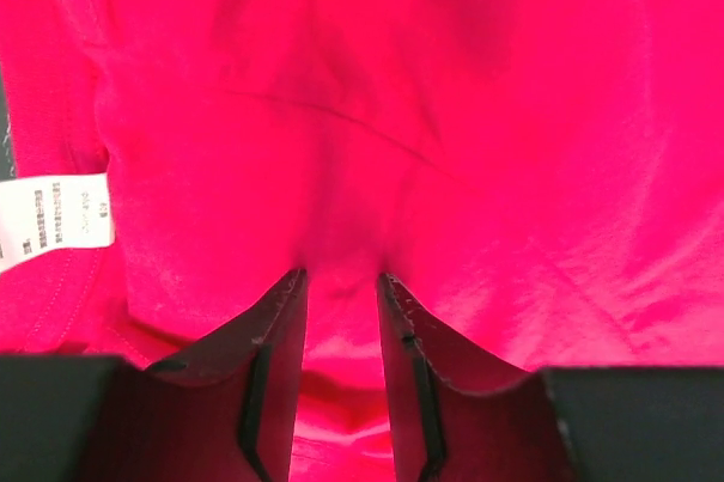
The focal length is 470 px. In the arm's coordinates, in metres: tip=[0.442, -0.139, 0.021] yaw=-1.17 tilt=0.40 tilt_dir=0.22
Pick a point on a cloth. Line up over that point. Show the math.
Cloth: at (478, 116)
Spot straight below the gripper: (341, 281)
Offset right in the image ≈ 0.038 m
Offset up in the image ≈ 0.052 m
Image right, in the arm's axes = (cos(yaw), sin(yaw)) = (cos(-1.17), sin(-1.17)) = (0.390, -0.921)
Image up, in the arm's axes = (-sin(yaw), cos(yaw)) = (0.921, 0.390)
Move = offset right × image right + offset up × image up = 0.038 × (0.390, -0.921) + 0.052 × (0.921, 0.390) = (0.063, -0.015) m
New position = tip + move = (0.442, -0.139) + (0.063, -0.015) = (0.505, -0.154) m
Distance to move = √(0.063² + (-0.015)²) = 0.065 m
Lined up to begin with (within 0.02 m)? 0.065 ≥ 0.02, so no
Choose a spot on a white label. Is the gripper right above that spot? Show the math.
White label: at (17, 219)
Spot straight below the gripper: (341, 281)
Offset right in the image ≈ -0.084 m
Offset up in the image ≈ 0.031 m
Image right, in the arm's axes = (cos(yaw), sin(yaw)) = (cos(-1.17), sin(-1.17)) = (0.390, -0.921)
Image up, in the arm's axes = (-sin(yaw), cos(yaw)) = (0.921, 0.390)
Move = offset right × image right + offset up × image up = -0.084 × (0.390, -0.921) + 0.031 × (0.921, 0.390) = (-0.004, 0.089) m
New position = tip + move = (0.442, -0.139) + (-0.004, 0.089) = (0.438, -0.050) m
Distance to move = √((-0.004)² + 0.089²) = 0.089 m
Lined up (within 0.02 m)? 0.089 ≥ 0.02, so no
